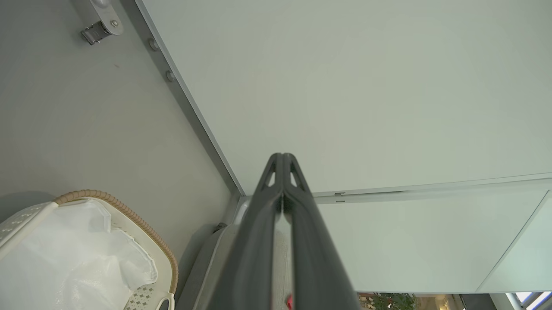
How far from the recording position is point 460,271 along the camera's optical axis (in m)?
1.030

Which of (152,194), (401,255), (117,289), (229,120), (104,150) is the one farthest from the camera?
(401,255)

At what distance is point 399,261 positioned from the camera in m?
1.040

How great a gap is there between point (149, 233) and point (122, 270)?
0.118 meters

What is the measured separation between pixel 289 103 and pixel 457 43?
418 mm

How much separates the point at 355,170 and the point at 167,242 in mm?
639

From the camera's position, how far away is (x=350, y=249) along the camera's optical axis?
1.046m

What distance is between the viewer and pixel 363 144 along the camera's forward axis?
67.0 centimetres

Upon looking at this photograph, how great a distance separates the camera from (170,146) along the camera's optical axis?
653 millimetres

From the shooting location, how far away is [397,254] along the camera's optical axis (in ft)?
3.303

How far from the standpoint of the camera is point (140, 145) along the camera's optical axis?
21.64 inches

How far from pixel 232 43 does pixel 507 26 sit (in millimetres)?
620

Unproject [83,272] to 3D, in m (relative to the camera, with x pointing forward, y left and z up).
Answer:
(0.352, 0.348, -0.226)

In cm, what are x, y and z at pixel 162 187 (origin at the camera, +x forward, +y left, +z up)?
(60.2, 33.2, -11.7)

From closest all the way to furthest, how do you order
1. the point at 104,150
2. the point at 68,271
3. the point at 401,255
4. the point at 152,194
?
the point at 68,271, the point at 104,150, the point at 152,194, the point at 401,255

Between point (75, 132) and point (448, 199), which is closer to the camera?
point (75, 132)

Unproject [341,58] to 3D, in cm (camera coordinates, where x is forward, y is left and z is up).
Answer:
(52.3, -16.0, 22.1)

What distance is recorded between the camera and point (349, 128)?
642 mm

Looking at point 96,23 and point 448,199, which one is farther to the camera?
point 448,199

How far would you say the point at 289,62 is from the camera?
21.68 inches

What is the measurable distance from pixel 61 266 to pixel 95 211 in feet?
0.375

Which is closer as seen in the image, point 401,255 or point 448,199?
point 448,199

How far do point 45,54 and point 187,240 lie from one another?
22.91 inches
